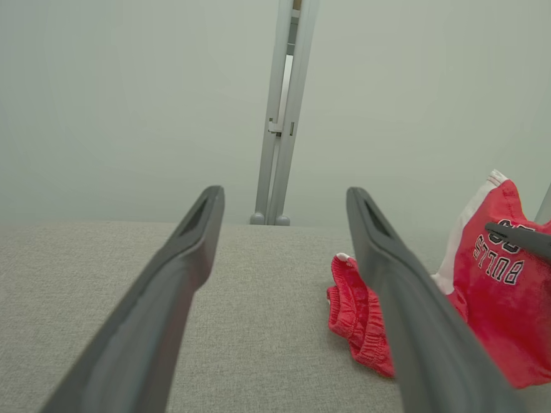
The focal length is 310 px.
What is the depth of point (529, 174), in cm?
98.5
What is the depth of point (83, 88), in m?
0.67
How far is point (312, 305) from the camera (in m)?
0.34
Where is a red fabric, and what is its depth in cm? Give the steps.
Location: (354, 317)
Edges: (342, 260), (365, 365)
Size in the image = sqrt((365 - 342)^2 + (365 - 260)^2) = 107 px
Physical size ≈ 10.7 cm
Depth = focal length * physical size / size in the image = 310 * 10.7 / 107 = 31.0 cm
